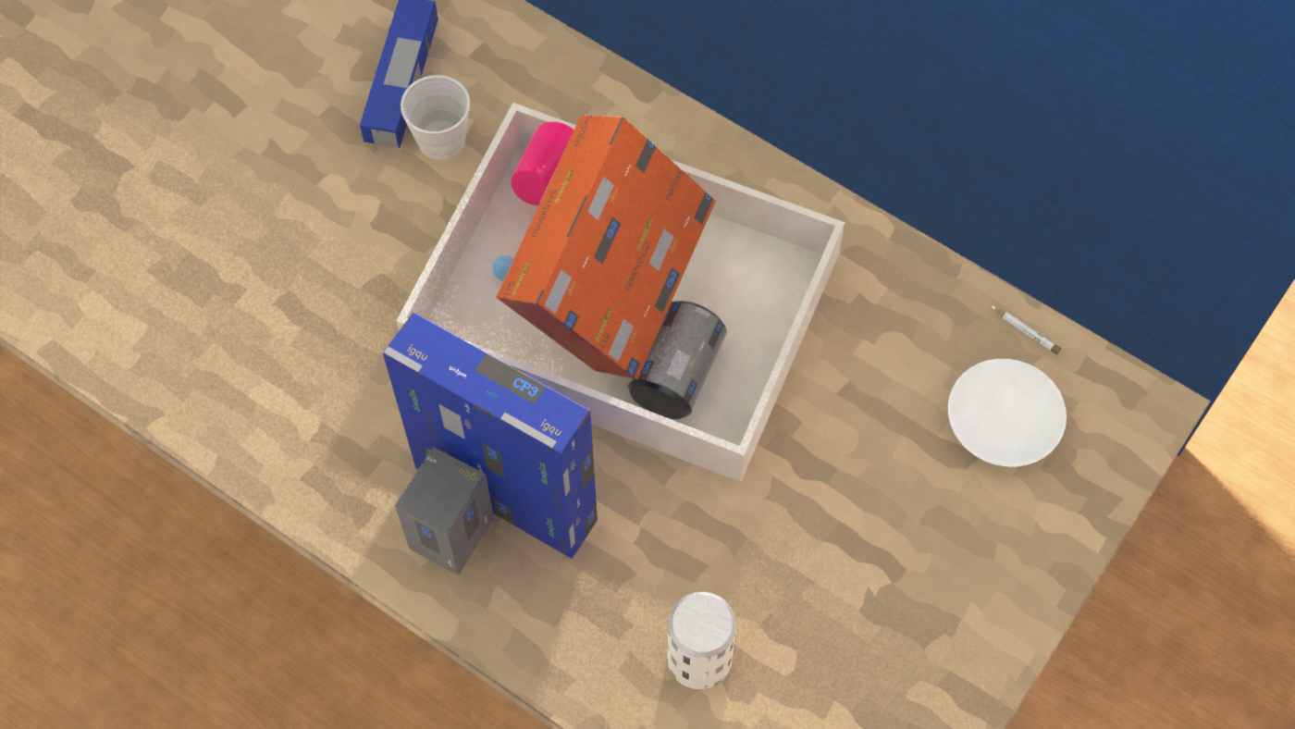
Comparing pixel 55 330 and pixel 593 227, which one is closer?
pixel 593 227

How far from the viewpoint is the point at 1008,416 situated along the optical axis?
208.4 centimetres

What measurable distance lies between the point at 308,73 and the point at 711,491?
710 mm

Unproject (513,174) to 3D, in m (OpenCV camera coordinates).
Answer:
(-0.147, -0.210, 2.119)

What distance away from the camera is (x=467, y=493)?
191.3 cm

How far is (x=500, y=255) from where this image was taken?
2.17 meters

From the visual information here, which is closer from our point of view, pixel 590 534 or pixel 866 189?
pixel 590 534

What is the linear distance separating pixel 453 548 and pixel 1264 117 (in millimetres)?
1062

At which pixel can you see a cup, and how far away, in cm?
[540,161], 211.7 cm

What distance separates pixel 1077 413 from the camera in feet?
6.86

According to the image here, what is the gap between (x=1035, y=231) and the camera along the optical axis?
2705mm

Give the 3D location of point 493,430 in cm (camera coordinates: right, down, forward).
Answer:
(-14.5, 6.2, 181.1)

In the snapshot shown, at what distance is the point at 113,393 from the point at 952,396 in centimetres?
91.3

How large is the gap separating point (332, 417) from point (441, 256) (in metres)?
0.21

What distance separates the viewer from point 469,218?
2146mm

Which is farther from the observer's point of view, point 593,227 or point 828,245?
point 828,245

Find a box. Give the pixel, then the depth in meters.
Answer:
(498, 431), 1.805 meters

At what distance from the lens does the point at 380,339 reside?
2.13 m

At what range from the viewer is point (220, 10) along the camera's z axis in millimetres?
2317
